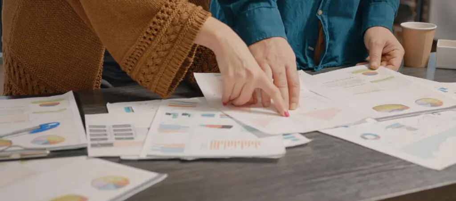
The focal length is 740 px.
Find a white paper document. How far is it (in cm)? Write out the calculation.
Pixel: (155, 104)
Endpoints: (106, 106), (308, 141)
Span in the image = sqrt((308 - 106)**2 + (141 - 106)**2) = 205 px
True span ~ 30.0 cm
Distance from the camera = focal length * true span / span in the image = 740 * 30.0 / 205 = 108.3 cm
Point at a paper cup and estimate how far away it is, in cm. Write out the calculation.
Pixel: (417, 43)
Endpoints: (415, 67), (419, 22)
Span in the image = sqrt((419 - 415)**2 + (67 - 22)**2) = 45 px
True span ~ 8.2 cm
Distance from the camera = focal length * true span / span in the image = 740 * 8.2 / 45 = 134.8 cm
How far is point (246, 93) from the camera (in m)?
1.082
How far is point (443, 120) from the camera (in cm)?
104.2
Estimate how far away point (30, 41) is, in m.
1.182
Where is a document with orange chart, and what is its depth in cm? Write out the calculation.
Pixel: (271, 119)
Endpoints: (204, 96), (365, 117)
Span in the image = sqrt((365 - 204)**2 + (117 - 96)**2) = 162 px
True span ~ 23.5 cm
Distance from the camera = focal length * true span / span in the image = 740 * 23.5 / 162 = 107.3 cm
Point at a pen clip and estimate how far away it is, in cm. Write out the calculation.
Pixel: (45, 127)
Endpoints: (30, 132), (59, 123)
Span in the image = sqrt((59 - 30)**2 + (132 - 123)**2) = 30 px
True span ~ 4.3 cm
Distance from the camera = focal length * true span / span in the image = 740 * 4.3 / 30 = 106.1 cm
